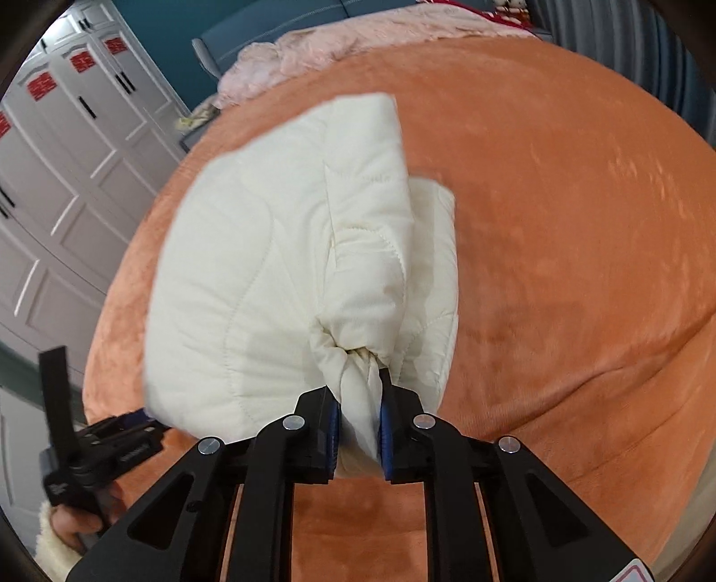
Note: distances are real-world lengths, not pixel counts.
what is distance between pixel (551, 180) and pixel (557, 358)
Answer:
217 mm.
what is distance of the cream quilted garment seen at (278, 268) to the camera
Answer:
166 mm.
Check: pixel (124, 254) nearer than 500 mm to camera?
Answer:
No.
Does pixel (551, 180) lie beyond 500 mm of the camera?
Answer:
No.
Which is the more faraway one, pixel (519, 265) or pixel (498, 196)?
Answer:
Pixel (498, 196).
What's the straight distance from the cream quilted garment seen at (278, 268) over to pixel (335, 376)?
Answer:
91 mm.
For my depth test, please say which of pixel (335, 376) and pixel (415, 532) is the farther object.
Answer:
Pixel (415, 532).
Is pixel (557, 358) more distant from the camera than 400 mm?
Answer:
No.
